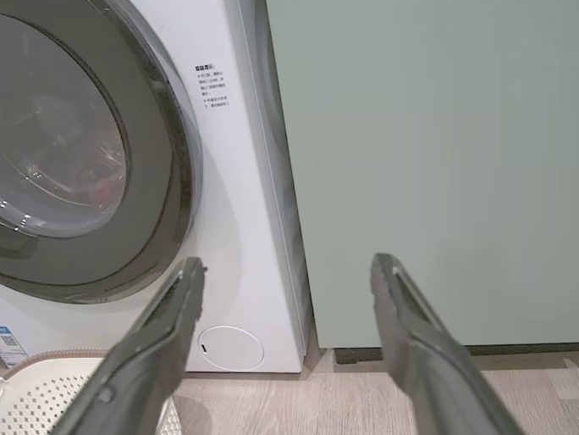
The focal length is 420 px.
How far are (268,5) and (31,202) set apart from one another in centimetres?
47.0

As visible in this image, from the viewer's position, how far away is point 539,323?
23.73 inches

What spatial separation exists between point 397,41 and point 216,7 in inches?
7.46

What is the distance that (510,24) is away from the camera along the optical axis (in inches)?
15.83

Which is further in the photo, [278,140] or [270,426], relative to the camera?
[270,426]

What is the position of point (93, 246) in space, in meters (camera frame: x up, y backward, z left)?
(-0.042, -0.586, 0.279)

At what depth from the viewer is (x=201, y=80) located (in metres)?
0.454

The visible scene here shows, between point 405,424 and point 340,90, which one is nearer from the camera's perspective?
point 340,90

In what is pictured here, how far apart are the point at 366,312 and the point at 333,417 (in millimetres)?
181

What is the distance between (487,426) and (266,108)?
1.502 feet

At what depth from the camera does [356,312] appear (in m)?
0.623

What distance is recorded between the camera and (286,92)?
0.457 meters

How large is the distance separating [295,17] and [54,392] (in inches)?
26.88

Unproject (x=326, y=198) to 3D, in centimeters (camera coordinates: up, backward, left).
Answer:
(2.2, -52.5, -4.7)

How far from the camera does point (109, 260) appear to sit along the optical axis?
22.89 inches

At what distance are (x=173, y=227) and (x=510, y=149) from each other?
1.354 feet

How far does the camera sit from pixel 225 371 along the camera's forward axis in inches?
28.69

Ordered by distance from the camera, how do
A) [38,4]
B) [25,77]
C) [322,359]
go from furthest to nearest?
1. [322,359]
2. [25,77]
3. [38,4]

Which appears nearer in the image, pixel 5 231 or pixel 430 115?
pixel 430 115

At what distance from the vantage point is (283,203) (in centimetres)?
56.1

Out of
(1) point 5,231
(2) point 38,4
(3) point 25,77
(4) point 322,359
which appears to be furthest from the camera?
(4) point 322,359

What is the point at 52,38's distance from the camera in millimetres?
436

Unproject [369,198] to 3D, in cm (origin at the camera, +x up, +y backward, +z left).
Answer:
(2.2, -52.0, -10.1)
